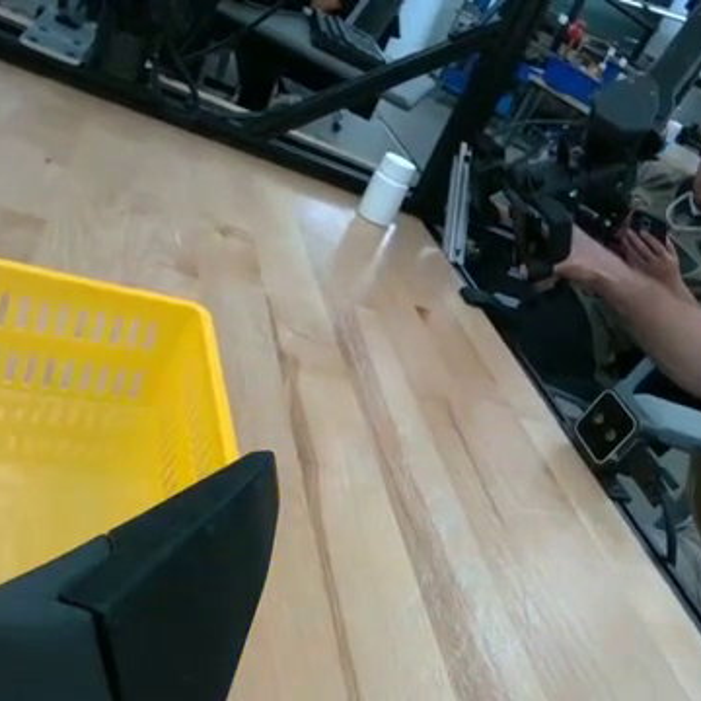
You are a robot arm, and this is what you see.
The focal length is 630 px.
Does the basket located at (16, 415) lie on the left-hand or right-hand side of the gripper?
Left
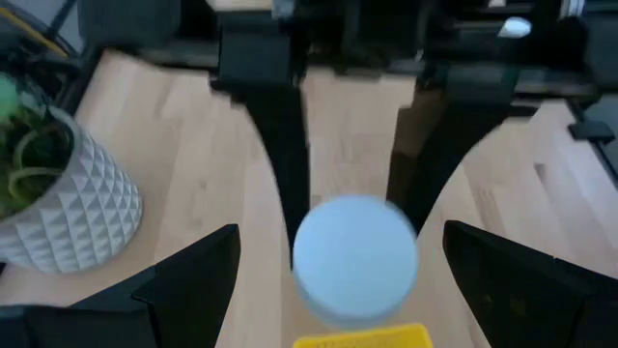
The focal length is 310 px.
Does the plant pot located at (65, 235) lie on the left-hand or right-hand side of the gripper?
Left
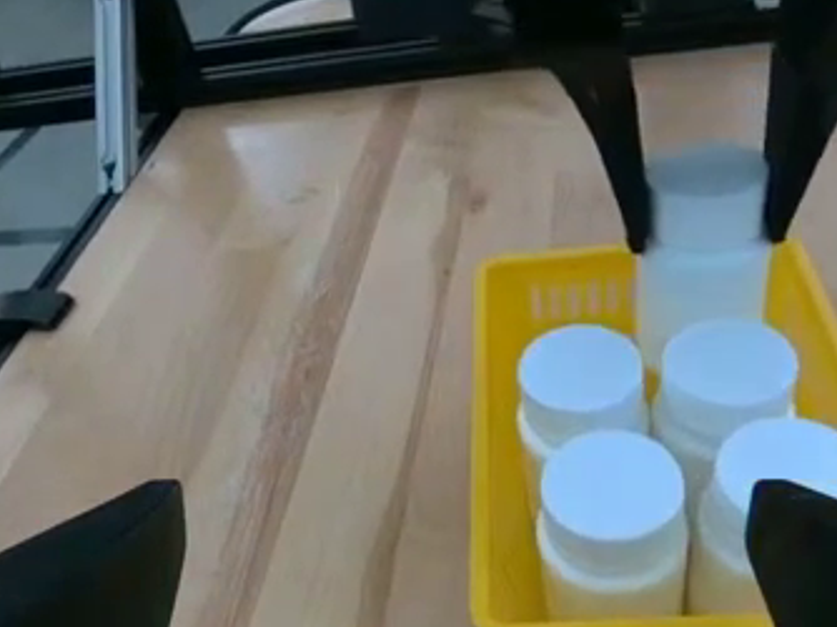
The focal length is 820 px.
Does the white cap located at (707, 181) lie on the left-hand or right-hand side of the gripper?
Right
